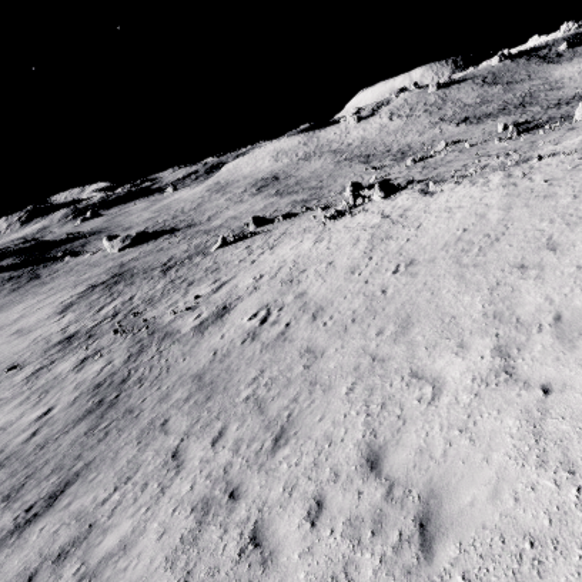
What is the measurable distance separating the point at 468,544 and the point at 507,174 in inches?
692

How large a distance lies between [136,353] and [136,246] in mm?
55476

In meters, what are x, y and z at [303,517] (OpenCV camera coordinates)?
(0.23, 3.56, 7.32)

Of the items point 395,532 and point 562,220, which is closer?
point 395,532

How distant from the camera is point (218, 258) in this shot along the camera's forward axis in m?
37.6

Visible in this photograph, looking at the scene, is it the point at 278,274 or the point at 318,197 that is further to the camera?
the point at 318,197

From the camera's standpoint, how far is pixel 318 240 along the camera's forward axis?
26114 millimetres

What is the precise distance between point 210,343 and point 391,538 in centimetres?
1210

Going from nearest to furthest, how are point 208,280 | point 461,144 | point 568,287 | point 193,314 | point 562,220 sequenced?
point 568,287
point 562,220
point 193,314
point 208,280
point 461,144

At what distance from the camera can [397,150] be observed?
6967 cm

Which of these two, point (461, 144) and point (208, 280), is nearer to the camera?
point (208, 280)

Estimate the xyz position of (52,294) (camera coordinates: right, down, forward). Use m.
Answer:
(-24.68, 0.30, 52.38)

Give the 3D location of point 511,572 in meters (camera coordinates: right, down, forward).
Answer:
(2.47, 3.15, 4.85)

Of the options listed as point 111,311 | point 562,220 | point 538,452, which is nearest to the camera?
point 538,452

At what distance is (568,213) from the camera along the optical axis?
11.7 meters

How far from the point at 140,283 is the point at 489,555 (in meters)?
38.8

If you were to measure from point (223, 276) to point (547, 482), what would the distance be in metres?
24.8

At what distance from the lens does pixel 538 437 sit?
6134mm

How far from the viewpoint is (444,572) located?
17.4ft

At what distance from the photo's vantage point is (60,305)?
44.0m

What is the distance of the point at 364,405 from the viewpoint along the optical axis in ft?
29.9

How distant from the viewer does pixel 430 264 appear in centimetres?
1394

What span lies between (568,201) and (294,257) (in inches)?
574
